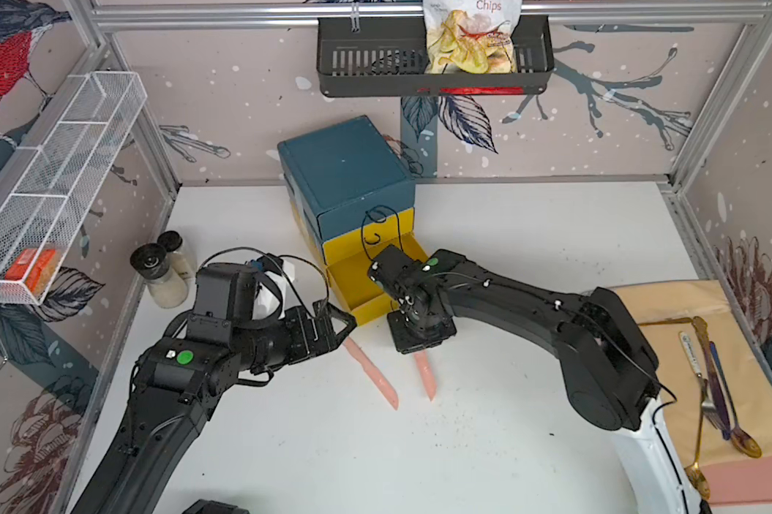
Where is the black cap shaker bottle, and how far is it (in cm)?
(151, 260), 94.9 cm
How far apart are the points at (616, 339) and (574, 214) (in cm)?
61.4
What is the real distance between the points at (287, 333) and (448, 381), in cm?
36.9
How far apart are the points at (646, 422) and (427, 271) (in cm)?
30.7
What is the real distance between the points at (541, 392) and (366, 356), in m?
0.311
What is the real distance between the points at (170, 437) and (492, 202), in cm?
89.8
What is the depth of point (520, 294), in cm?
61.5
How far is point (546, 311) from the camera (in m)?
0.585
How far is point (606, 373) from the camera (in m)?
0.542
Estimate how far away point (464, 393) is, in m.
0.912
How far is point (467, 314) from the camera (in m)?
0.664
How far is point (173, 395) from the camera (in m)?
0.495
